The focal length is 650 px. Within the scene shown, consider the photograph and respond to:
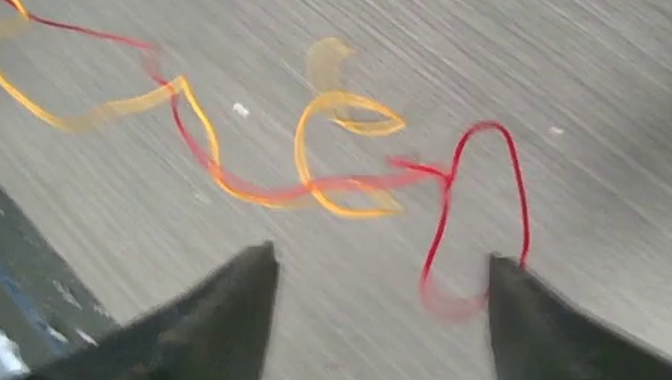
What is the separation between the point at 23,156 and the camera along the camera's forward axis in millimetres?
479

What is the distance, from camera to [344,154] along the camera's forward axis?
33.2cm

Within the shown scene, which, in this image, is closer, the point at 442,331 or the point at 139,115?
the point at 442,331

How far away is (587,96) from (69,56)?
0.328 metres

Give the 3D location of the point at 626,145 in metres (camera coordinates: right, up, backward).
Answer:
(0.119, 0.018, -0.256)

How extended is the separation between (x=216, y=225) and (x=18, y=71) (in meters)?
0.195

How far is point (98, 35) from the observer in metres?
0.415

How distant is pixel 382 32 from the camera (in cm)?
30.8

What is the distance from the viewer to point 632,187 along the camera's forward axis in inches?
10.15

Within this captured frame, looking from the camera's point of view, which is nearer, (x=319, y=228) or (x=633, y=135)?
(x=633, y=135)

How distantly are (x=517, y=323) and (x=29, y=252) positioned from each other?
454 mm

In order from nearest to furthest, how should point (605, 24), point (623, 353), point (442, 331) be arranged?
1. point (623, 353)
2. point (605, 24)
3. point (442, 331)

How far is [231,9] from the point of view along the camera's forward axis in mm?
355

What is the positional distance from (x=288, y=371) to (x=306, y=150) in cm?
13.1

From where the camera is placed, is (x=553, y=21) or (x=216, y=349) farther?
(x=553, y=21)

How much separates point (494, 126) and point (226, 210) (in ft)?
0.556

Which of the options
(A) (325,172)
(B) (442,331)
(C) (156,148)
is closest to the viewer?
(B) (442,331)

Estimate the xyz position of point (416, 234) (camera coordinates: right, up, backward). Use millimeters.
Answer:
(40, -22, -317)

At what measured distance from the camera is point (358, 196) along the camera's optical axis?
0.332 metres

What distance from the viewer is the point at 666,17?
0.788 feet

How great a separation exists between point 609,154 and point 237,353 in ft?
0.637

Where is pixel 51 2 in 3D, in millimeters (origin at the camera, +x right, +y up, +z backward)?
(-182, 121, -433)

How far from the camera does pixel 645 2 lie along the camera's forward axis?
0.798ft
